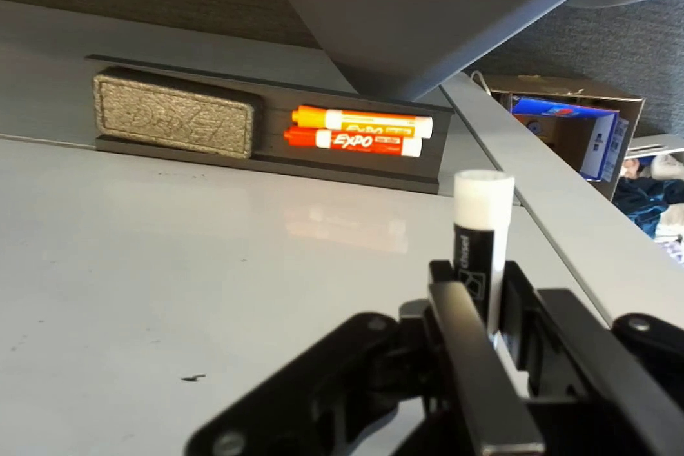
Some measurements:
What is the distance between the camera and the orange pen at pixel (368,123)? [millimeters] 413
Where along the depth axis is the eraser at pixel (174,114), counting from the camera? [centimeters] 39.2
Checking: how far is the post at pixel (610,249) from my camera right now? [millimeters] 400
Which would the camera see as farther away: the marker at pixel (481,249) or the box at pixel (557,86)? box
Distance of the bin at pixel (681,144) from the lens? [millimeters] 1315
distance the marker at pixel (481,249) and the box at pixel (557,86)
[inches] 45.5
